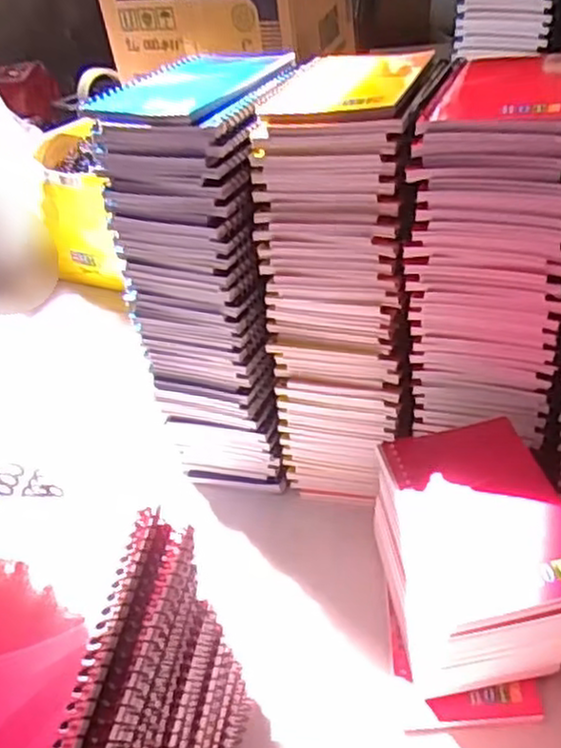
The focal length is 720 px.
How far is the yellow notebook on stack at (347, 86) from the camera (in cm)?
44.6
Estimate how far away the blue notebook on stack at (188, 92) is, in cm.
47.3
